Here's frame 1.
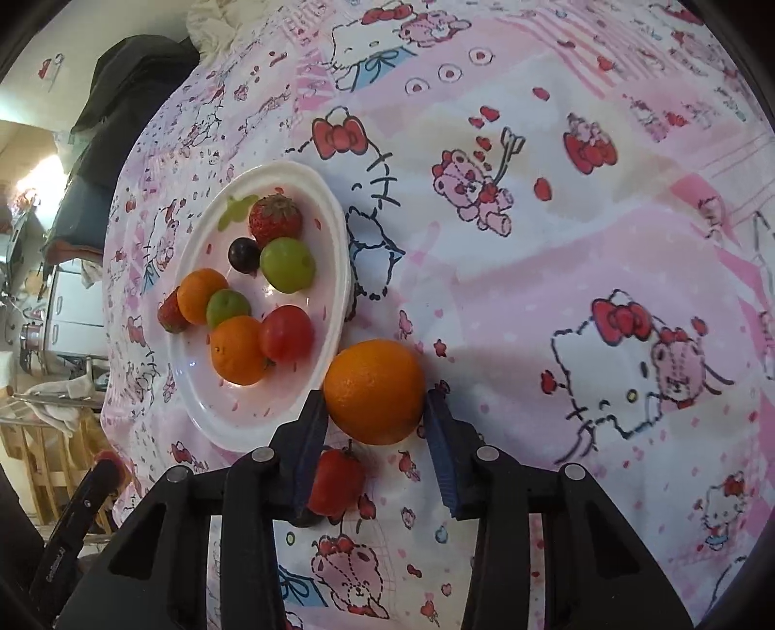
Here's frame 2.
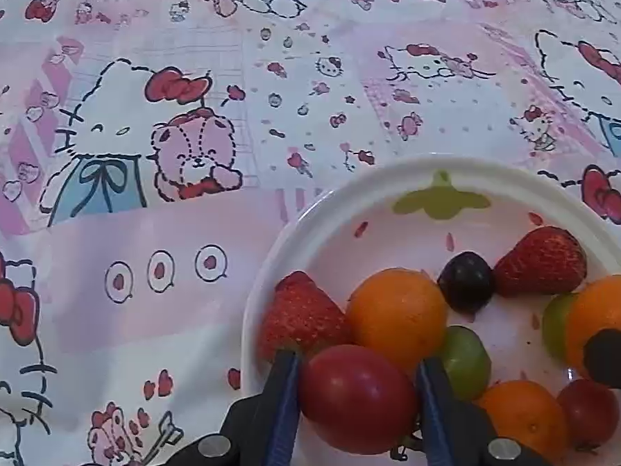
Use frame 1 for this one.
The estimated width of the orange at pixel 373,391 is 0.04 m.
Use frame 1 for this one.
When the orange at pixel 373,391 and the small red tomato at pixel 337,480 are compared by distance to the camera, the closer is the orange.
